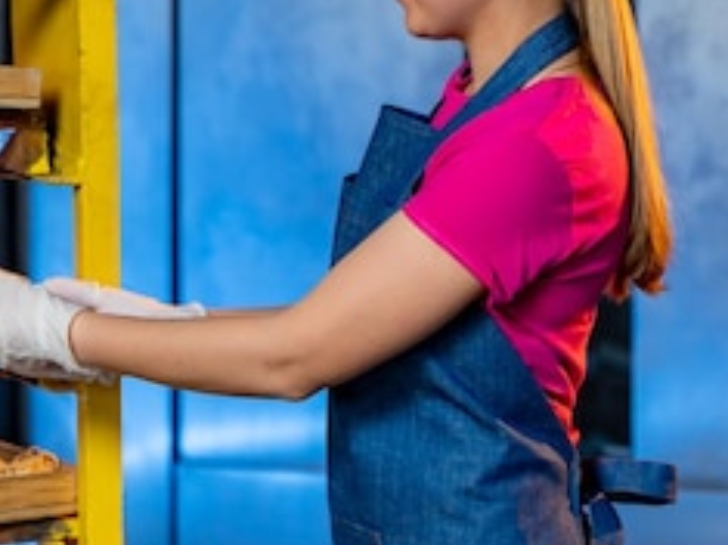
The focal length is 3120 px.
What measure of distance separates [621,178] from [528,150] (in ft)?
0.49

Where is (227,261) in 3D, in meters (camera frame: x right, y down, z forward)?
(-0.26, -0.02, 5.87)

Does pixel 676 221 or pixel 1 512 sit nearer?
pixel 1 512

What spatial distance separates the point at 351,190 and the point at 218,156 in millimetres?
2250

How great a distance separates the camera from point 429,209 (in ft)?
11.2

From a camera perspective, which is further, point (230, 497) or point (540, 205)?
point (230, 497)

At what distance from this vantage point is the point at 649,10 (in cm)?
568

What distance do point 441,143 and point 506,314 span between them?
0.20m

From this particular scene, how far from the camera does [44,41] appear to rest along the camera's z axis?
3.92 metres

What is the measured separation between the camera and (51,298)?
11.9 ft

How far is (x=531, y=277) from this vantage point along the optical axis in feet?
11.2

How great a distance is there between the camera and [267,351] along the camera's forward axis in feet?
11.4

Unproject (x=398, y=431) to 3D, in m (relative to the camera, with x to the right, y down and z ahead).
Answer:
(0.04, 0.18, 3.54)

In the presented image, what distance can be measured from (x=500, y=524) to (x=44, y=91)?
0.85 m

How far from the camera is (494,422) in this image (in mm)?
3505

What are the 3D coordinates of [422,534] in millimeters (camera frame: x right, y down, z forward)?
(66, 293, 3510)

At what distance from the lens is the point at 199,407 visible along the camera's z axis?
592 cm

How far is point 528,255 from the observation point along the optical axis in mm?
3415

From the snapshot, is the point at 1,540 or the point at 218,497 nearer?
the point at 1,540

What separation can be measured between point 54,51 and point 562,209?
0.79m

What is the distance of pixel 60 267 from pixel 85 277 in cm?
218
